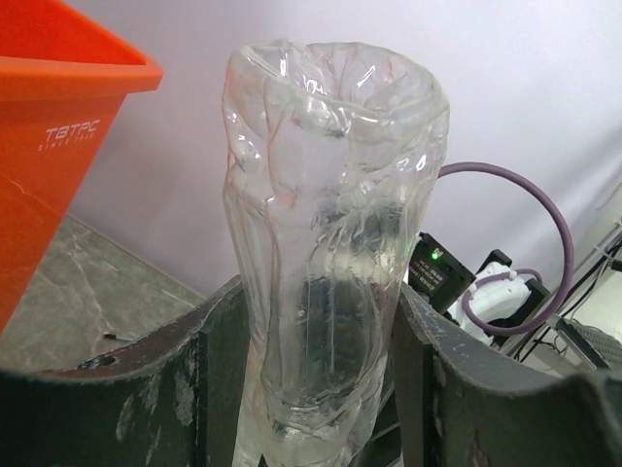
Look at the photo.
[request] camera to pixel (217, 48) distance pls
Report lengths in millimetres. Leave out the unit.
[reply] 723
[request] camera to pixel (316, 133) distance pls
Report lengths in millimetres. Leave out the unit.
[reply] 114
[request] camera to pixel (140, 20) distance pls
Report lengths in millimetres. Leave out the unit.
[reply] 729
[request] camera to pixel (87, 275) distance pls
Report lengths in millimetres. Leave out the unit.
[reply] 700
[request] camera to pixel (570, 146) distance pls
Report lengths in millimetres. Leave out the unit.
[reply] 729
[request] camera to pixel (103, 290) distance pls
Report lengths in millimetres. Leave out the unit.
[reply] 692
